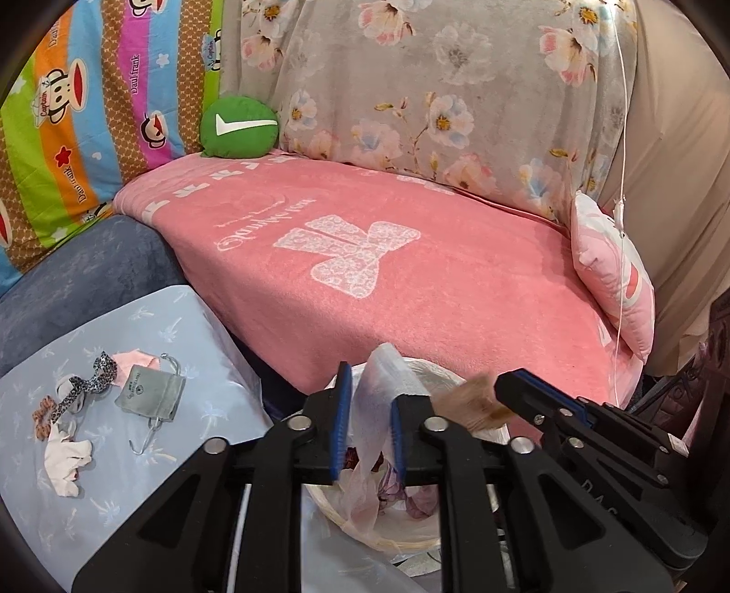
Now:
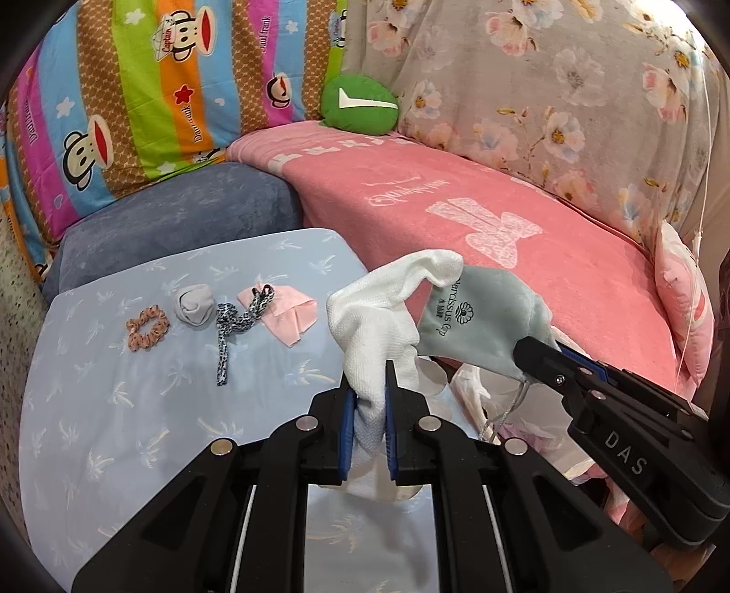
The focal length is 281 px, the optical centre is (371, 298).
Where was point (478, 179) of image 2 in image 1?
[352, 188]
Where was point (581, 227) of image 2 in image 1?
[476, 218]
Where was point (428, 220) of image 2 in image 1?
[272, 257]
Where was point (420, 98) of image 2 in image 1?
[296, 110]
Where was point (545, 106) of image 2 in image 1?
[426, 93]
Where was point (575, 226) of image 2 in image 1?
[468, 219]
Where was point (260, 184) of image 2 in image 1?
[134, 239]
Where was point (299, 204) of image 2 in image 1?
[173, 253]
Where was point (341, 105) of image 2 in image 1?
[218, 132]
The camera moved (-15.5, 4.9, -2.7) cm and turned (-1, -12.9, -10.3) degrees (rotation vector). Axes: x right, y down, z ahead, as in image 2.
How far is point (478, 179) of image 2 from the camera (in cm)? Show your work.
Same point in image 1: (352, 188)
Lens distortion: too large to triangulate
Depth by eye ≈ 75.8 cm
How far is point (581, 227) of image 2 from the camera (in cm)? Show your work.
Same point in image 1: (476, 218)
Lens distortion: too large to triangulate
Depth by eye ≈ 65.2 cm
